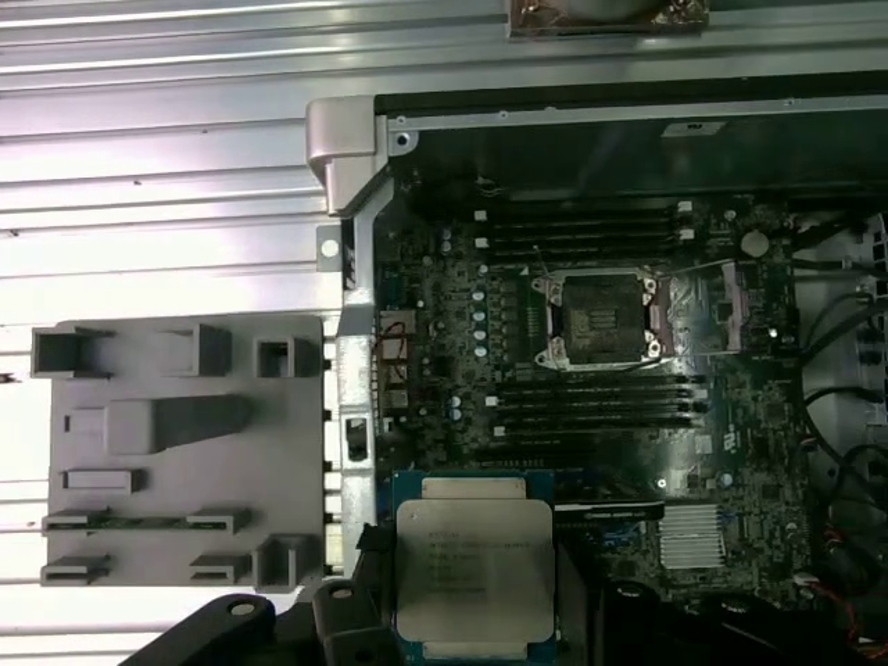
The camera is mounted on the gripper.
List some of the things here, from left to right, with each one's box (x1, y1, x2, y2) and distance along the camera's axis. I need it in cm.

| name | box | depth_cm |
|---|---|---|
| green motherboard | [376, 197, 810, 605] | 40.4 |
| silver heatsink | [659, 504, 726, 570] | 39.1 |

